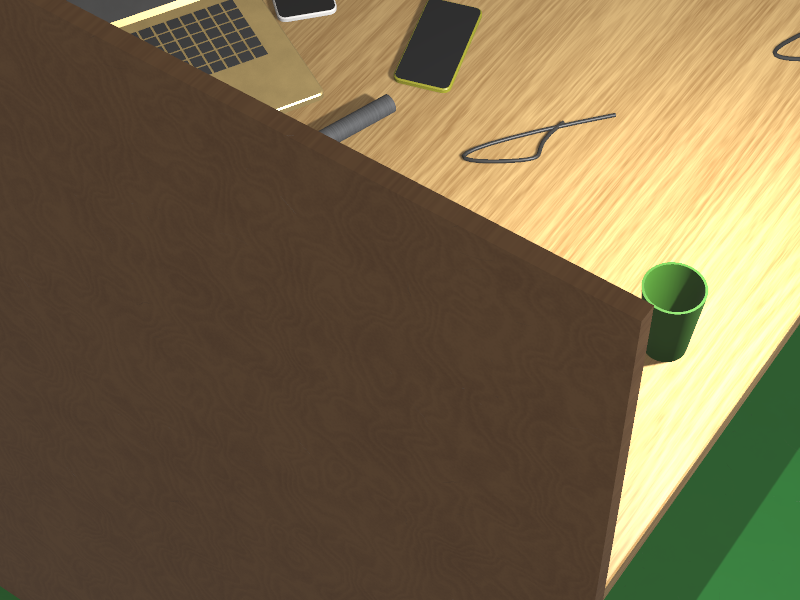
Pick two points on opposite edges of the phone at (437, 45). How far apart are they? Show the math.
Actual size ≈ 7.5 cm
Edge pixels: (411, 34), (464, 56)
Size in pixels = √((464 − 411)² + (56 − 34)²) = 57 px
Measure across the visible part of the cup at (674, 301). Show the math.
Actual size ≈ 11.2 cm
Edge pixels: (674, 262), (674, 360)
Size in pixels = 360 − 262 = 98 px
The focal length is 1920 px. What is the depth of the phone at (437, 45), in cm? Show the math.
Depth = focal length × actual size / size in pixels = 1920 × 7.5 / 57 = 252.6 cm
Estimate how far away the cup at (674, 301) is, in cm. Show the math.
Depth = focal length × actual size / size in pixels = 1920 × 11.2 / 98 = 219.4 cm
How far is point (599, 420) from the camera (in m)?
1.668
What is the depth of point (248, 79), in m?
2.381
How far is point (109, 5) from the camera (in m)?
2.422
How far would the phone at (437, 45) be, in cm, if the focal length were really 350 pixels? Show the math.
Depth = focal length × actual size / size in pixels = 350 × 7.5 / 57 = 46.1 cm
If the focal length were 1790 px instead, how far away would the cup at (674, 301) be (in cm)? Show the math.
Depth = focal length × actual size / size in pixels = 1790 × 11.2 / 98 = 204.6 cm
